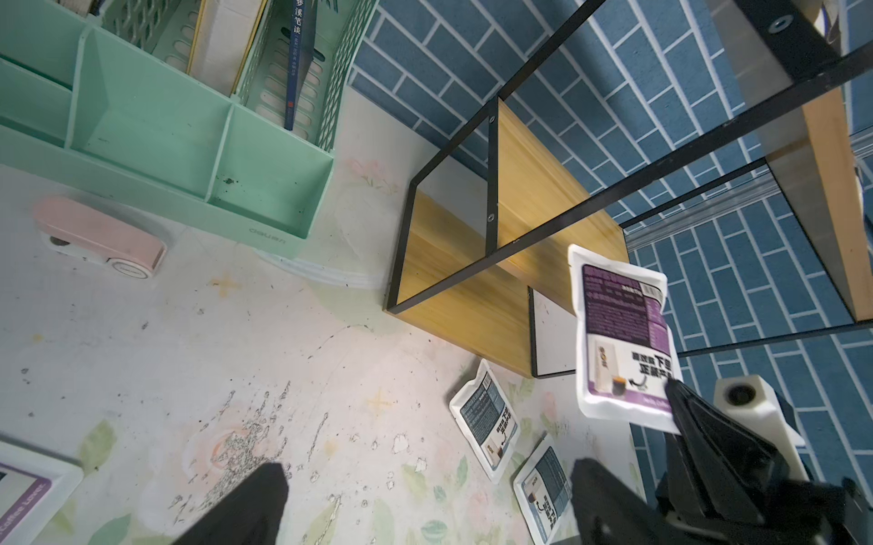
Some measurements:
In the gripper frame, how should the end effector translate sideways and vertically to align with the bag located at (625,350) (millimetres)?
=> right by 151 mm, then down by 54 mm
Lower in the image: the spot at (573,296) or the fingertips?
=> the fingertips
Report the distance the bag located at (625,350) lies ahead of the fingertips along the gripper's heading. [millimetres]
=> 125 mm
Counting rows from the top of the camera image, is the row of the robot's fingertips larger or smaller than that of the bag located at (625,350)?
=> larger
